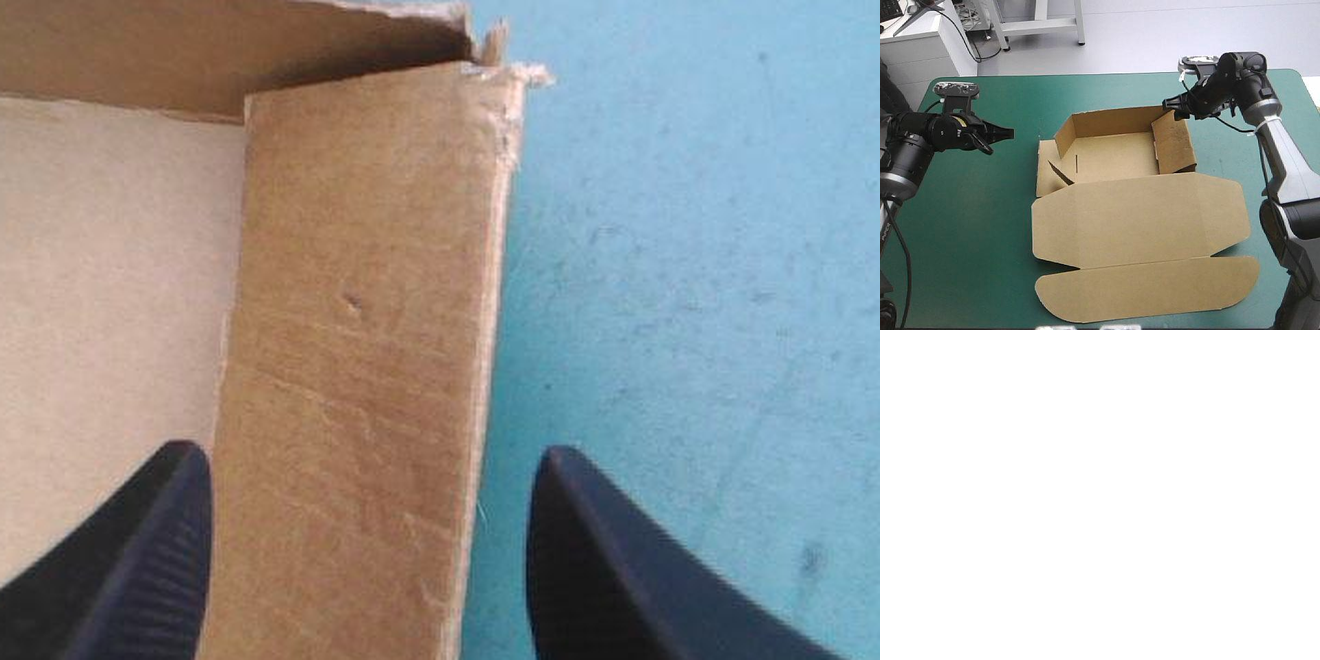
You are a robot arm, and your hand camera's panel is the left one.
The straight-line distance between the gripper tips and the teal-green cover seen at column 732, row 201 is 194 mm.
